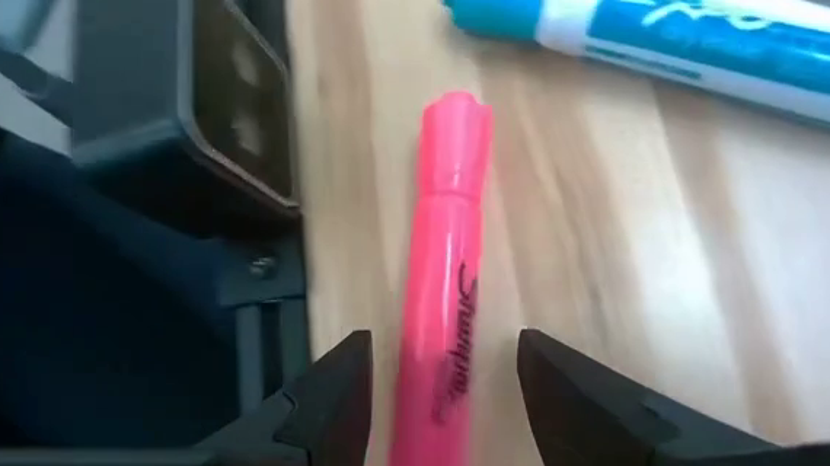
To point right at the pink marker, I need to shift 2 millimeters left and 10 millimeters up.
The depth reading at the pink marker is 107 millimeters.
